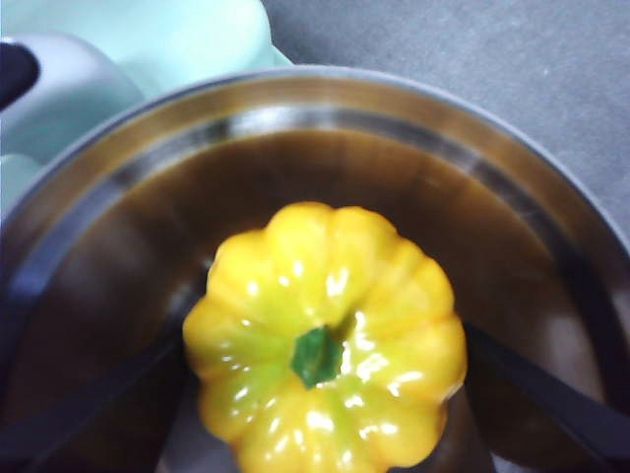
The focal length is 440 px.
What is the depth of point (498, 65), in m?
0.26
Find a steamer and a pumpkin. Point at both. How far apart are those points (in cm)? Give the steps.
Steamer: pixel (117, 237), depth ≈ 11.2 cm
Pumpkin: pixel (324, 334), depth ≈ 9.7 cm
Difference across the image ≈ 5.6 cm
Depth difference = 11.2 - 9.7 = 1.5 cm
Straight-line distance = sqrt(difference across the image^2 + depth difference^2) = sqrt(5.6^2 + 1.5^2) = 5.8 cm
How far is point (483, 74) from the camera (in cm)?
26.2
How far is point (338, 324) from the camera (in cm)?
10.0
